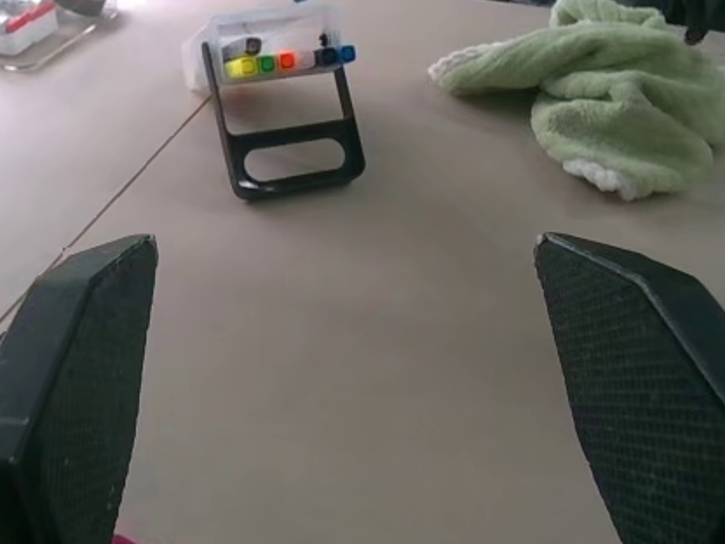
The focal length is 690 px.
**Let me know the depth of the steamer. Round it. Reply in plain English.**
I'd need a view that shows the steamer, and this one doesn't.

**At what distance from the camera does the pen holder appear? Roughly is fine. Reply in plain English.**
Maybe 452 mm.

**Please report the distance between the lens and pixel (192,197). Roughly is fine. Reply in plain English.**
379 mm or so.

